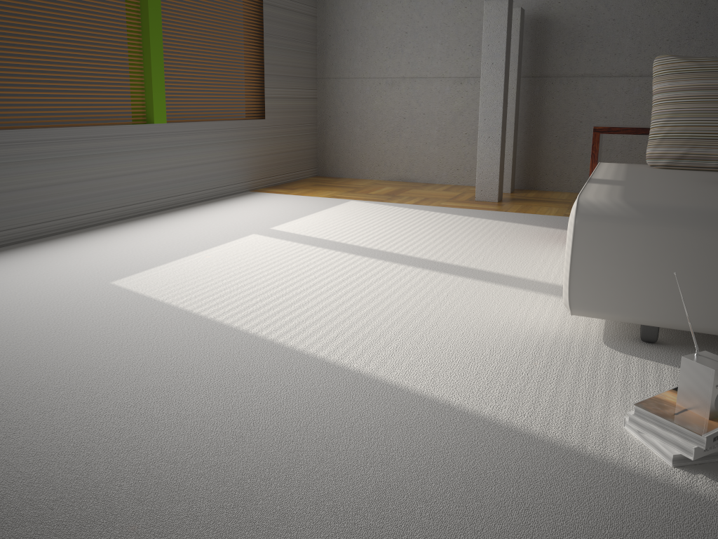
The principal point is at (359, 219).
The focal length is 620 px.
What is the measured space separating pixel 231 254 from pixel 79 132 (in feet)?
4.68

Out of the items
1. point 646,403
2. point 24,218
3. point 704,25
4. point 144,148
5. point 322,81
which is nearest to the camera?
point 646,403

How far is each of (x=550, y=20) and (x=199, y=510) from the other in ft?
18.3

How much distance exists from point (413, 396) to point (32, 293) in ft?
6.10

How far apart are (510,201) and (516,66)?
1263 mm

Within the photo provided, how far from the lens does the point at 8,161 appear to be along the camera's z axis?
3554mm

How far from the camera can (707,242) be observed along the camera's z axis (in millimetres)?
2026

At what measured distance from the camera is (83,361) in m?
2.04

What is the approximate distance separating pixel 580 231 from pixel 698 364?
2.41 feet

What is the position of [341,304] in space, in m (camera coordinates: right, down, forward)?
(-0.08, 0.36, 2.62)

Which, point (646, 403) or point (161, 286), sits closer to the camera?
point (646, 403)

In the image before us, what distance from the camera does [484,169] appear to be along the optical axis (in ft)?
17.5

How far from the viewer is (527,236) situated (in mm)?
4009

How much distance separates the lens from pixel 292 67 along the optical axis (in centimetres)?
638

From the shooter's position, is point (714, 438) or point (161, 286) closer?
point (714, 438)

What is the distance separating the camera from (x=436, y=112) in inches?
252

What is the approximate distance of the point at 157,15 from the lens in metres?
4.55

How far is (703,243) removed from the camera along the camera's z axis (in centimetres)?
203

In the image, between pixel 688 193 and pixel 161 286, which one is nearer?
pixel 688 193

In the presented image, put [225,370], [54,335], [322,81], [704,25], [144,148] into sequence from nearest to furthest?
[225,370], [54,335], [144,148], [704,25], [322,81]

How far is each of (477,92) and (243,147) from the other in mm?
2376

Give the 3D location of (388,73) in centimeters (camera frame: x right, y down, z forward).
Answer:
(31, -154, 654)

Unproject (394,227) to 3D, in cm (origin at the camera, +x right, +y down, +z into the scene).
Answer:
(24, 5, 426)
